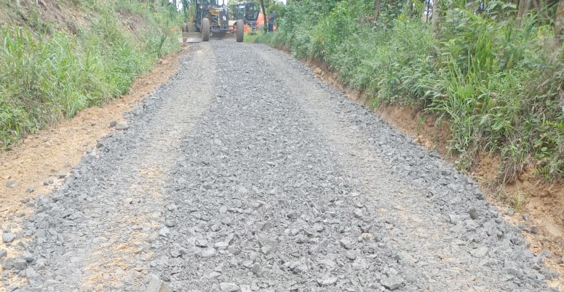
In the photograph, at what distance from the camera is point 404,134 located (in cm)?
591

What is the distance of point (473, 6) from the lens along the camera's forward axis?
6172mm

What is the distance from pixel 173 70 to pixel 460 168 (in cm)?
807

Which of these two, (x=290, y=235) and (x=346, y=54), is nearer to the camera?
(x=290, y=235)

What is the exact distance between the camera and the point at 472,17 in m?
5.48

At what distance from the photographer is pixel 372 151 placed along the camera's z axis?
5.25 m

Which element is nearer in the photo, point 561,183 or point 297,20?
point 561,183

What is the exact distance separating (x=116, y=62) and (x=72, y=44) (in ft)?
3.45

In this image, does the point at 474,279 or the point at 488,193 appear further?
the point at 488,193

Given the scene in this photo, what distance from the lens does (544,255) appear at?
3170 mm

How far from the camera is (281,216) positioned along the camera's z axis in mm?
3578

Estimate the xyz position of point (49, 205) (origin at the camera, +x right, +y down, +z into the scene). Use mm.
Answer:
(-2104, 541, 3713)

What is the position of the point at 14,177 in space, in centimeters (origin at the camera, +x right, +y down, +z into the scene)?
(-288, 34, 440)

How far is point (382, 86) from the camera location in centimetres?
698

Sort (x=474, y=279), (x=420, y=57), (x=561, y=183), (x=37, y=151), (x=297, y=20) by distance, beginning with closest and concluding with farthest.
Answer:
(x=474, y=279) < (x=561, y=183) < (x=37, y=151) < (x=420, y=57) < (x=297, y=20)

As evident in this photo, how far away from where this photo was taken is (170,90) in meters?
8.27

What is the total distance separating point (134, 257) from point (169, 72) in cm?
798

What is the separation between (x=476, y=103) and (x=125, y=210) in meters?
3.95

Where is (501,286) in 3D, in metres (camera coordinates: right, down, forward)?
(1.48, 0.95, 2.77)

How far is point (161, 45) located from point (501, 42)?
10.1 m

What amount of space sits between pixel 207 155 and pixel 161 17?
49.7 ft

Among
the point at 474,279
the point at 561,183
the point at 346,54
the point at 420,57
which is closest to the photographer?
the point at 474,279

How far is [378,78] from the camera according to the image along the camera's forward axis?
7.15 m
